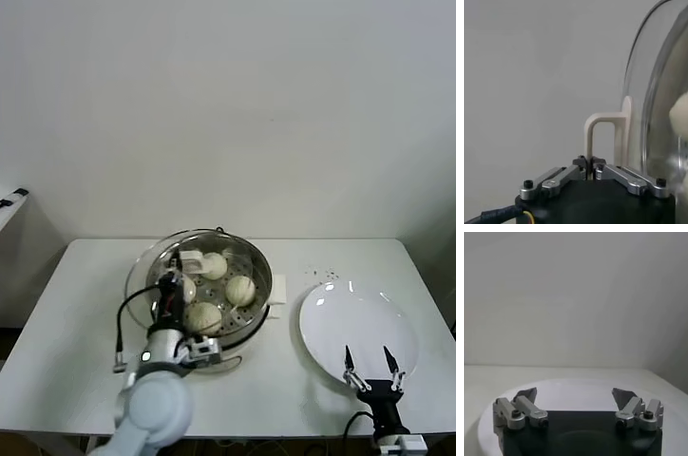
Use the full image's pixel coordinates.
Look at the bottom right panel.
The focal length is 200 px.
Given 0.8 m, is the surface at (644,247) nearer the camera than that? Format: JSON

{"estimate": true}

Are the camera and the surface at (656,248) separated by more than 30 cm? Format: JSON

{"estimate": true}

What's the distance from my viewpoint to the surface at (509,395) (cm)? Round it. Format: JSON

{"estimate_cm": 36}

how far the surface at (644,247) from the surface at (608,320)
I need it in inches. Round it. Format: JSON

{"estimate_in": 10}

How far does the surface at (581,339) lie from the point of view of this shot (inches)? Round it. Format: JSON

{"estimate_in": 27}

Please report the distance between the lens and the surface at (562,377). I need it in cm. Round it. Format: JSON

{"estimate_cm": 58}

